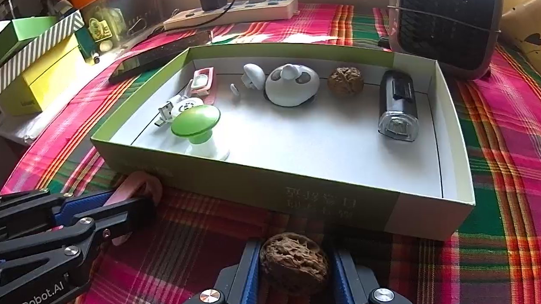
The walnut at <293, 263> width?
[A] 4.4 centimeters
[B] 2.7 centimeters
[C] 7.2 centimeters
B
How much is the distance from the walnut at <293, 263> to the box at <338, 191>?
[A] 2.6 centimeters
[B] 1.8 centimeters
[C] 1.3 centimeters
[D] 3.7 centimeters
D
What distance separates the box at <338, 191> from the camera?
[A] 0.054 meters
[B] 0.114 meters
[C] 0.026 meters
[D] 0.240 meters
B
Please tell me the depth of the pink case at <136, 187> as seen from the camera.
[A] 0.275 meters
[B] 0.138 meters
B
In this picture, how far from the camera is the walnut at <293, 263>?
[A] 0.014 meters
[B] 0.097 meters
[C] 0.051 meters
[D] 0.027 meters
B
